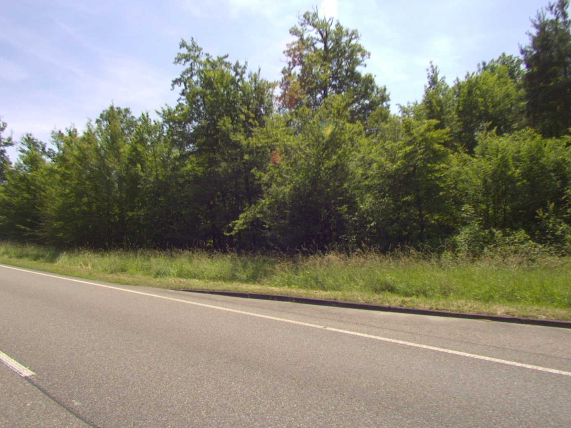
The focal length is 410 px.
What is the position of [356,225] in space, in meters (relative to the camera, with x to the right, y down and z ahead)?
(2.86, 0.48, 16.93)

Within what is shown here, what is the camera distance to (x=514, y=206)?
14.9m

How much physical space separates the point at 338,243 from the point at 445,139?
18.9 ft

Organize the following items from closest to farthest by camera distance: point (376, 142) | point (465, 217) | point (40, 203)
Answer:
point (465, 217) → point (376, 142) → point (40, 203)

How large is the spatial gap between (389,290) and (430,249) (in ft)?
15.5

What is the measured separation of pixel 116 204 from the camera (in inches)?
1008

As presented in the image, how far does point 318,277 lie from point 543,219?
302 inches

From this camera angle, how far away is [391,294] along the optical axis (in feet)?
34.5

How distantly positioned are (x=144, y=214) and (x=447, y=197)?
52.6ft

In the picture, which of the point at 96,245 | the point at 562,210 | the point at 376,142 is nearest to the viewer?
the point at 562,210

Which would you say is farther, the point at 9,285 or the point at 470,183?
the point at 470,183

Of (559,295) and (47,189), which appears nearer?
(559,295)

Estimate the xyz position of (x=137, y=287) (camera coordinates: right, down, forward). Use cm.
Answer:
(-397, 191, 1085)

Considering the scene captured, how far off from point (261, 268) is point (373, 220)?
4.69 m

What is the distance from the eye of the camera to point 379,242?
1553 centimetres

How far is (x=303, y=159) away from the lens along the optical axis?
18.0 m

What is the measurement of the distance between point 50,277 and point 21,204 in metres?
25.2

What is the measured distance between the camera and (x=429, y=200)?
652 inches

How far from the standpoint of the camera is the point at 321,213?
17348mm

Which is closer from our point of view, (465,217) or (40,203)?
(465,217)

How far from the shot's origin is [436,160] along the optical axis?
1601 centimetres

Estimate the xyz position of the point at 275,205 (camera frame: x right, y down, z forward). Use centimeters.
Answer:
(-43, -34, 1678)

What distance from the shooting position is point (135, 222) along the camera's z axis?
80.0 ft
